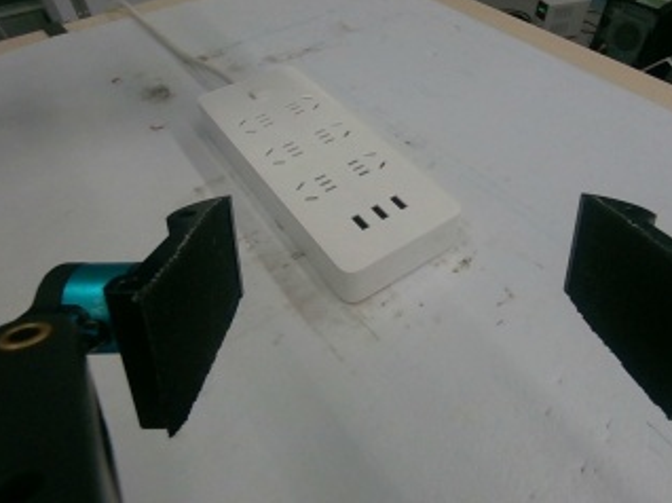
- Would a ruler show the power strip as wider than 0.04 metres? Write 1 for yes and 0 for no.
- 1
- How far away does the power strip sit from the point where this was shot?
- 0.272 metres.
